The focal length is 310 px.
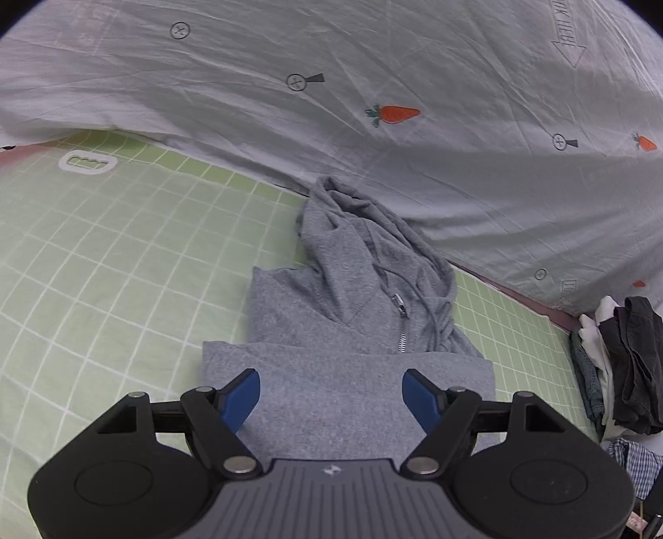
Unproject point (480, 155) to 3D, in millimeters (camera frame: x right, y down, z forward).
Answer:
(229, -225, 394)

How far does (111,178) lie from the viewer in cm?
30.0

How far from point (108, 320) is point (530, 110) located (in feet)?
1.897

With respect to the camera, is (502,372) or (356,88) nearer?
(356,88)

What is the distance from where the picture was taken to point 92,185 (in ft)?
0.918

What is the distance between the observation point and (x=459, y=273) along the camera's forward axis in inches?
20.63

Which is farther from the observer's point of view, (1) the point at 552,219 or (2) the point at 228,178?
(1) the point at 552,219

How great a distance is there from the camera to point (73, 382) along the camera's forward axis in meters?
0.171

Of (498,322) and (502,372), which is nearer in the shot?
(502,372)

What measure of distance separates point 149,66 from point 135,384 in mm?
413

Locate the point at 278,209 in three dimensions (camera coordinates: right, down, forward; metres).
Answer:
(-0.070, -0.125, 0.401)

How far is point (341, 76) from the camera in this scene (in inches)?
13.00

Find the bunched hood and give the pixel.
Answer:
(356, 216)

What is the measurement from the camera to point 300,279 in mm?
315

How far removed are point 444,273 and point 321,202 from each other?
0.725ft

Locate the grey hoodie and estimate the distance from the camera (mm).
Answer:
[352,314], 315 mm

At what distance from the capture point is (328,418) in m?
0.217

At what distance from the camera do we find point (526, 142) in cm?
35.7

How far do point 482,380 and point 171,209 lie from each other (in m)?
0.417
